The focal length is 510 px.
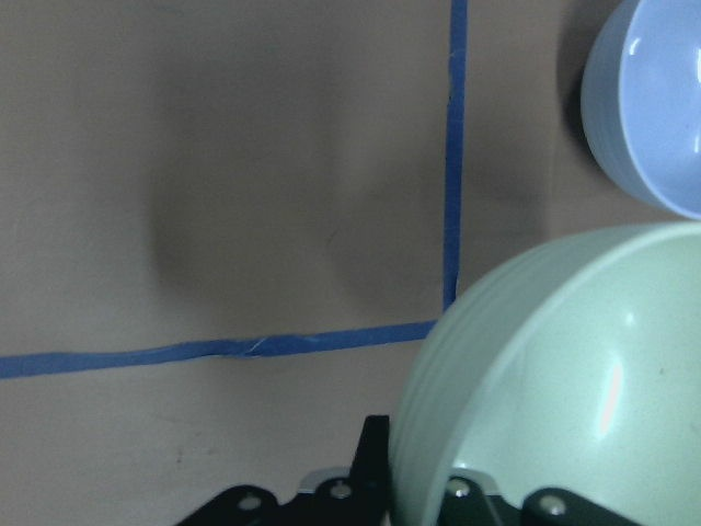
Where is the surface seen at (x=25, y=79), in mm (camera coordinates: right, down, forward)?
(-141, -80, 217)

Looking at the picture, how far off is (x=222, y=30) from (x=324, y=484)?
0.686ft

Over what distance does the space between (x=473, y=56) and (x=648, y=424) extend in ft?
0.665

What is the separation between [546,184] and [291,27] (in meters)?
0.167

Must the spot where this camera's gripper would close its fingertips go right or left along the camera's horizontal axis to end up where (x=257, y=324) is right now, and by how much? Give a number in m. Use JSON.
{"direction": "left", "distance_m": 0.062}

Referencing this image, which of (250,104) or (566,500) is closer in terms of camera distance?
(566,500)

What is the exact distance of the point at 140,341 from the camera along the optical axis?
24.6cm

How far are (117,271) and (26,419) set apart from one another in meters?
0.080

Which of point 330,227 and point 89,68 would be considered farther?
point 330,227

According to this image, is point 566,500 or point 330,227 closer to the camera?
point 566,500

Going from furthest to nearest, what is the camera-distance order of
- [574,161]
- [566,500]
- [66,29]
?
1. [574,161]
2. [66,29]
3. [566,500]

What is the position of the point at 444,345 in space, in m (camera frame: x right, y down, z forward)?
(0.022, 0.020, 0.123)

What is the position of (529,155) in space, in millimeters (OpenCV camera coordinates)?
(102, -64, 294)

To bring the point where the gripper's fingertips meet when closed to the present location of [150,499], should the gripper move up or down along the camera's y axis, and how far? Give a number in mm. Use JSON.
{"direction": "down", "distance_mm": 61}

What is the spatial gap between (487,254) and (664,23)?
0.154m

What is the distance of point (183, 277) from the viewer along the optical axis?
248 mm

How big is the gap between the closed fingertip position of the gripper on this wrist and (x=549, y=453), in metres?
0.052

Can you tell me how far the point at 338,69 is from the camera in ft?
0.846

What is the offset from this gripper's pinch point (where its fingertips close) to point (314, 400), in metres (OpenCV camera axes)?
(-0.033, 0.016, 0.115)

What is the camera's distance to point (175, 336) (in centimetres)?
25.0

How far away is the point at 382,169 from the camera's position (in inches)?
10.69

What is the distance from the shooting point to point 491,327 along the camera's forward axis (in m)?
0.111

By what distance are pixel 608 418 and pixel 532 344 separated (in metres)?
0.039

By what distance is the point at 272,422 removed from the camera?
0.884ft

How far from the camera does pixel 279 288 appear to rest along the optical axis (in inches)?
10.35

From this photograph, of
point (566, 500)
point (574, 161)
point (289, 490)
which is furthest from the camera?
point (574, 161)

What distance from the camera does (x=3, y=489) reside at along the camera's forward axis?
0.236 metres
